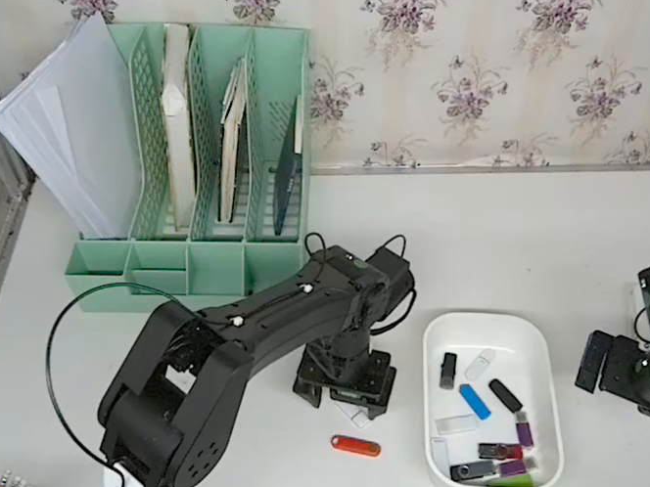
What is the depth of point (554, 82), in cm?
116.2
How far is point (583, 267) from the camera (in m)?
1.12
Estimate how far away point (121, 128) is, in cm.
106.8
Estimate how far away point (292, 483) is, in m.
0.90
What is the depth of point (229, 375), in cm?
53.7
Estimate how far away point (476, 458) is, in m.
0.90
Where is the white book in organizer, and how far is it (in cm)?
(175, 100), 94.1 cm
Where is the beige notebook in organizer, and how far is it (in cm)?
(232, 156), 104.4 cm
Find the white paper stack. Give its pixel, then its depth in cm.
(71, 117), 96.5 cm
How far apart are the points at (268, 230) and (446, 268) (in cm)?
28.8
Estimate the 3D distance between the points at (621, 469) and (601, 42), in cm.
62.8
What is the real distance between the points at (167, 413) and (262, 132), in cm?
72.1
